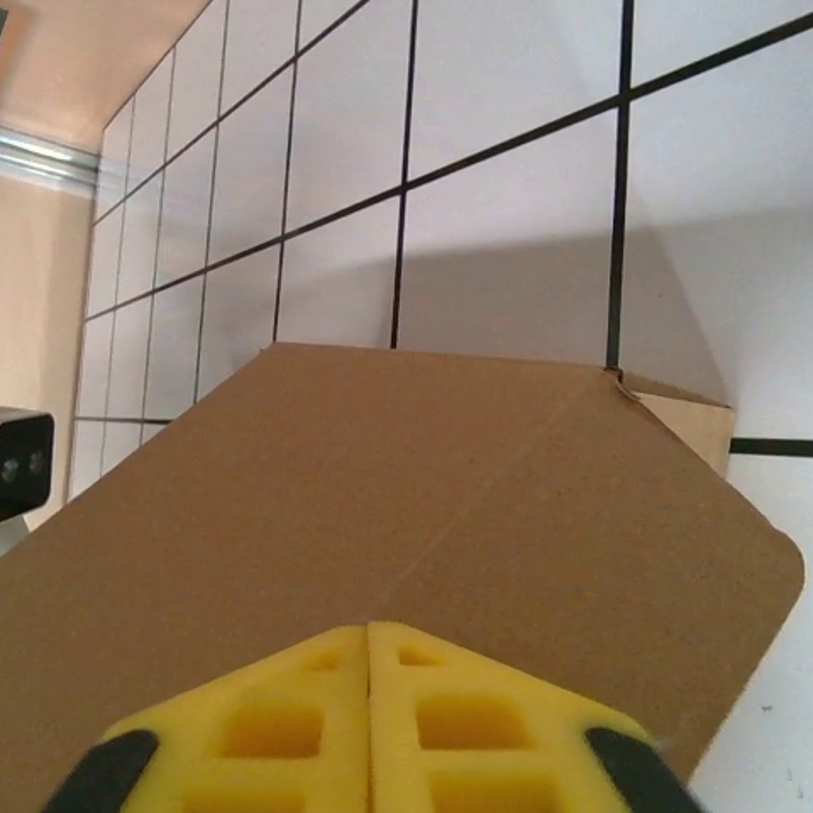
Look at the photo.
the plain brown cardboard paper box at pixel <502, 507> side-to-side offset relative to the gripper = Right 0.9 in.
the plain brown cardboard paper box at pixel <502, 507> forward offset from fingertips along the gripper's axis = 1.2 in.
